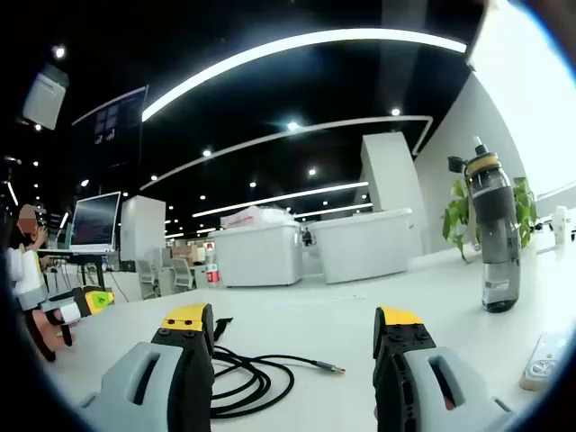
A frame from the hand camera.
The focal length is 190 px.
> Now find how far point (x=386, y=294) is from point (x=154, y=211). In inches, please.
210.3
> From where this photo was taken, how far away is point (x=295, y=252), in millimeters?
809
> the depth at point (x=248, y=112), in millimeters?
2415
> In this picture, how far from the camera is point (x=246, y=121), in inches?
101.8
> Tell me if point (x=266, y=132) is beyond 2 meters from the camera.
yes
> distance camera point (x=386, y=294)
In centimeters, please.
39.5
